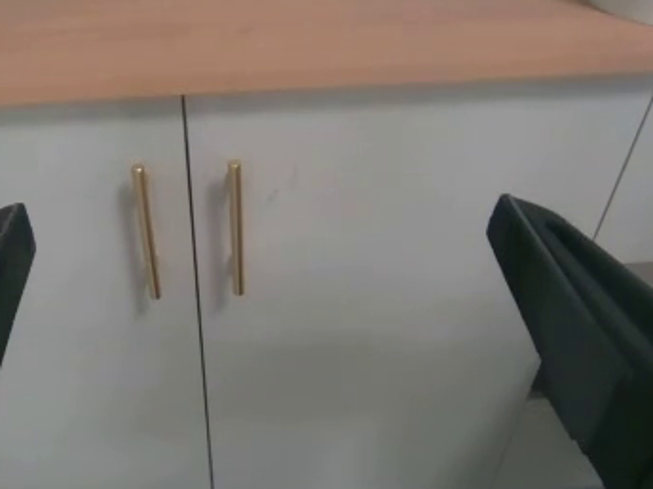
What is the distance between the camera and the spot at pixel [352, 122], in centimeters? 52.2 centimeters
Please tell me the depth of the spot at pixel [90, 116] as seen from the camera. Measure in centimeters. 46.2 centimeters
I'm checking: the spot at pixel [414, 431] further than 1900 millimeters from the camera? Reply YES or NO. NO
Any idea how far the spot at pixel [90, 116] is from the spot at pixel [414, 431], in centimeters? 58.8 centimeters
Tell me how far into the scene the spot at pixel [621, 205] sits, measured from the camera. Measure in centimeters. 65.6 centimeters
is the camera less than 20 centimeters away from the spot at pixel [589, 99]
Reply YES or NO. NO
